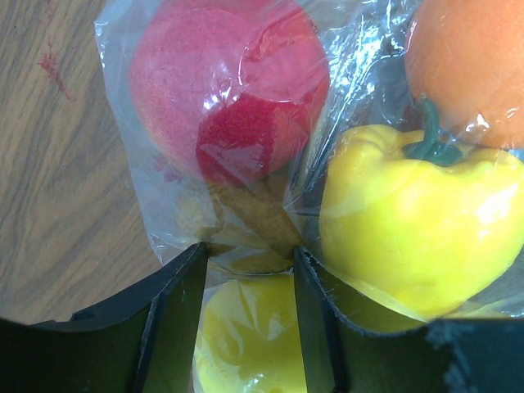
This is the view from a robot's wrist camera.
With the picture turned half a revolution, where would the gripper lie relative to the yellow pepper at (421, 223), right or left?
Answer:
right
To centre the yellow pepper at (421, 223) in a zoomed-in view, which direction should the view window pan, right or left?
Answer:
right
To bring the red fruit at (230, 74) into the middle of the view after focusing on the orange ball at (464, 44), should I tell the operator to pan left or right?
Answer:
left
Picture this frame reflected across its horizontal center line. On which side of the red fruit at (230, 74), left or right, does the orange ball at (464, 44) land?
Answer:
right
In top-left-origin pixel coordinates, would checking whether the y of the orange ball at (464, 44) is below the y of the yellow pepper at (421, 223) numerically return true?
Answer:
yes
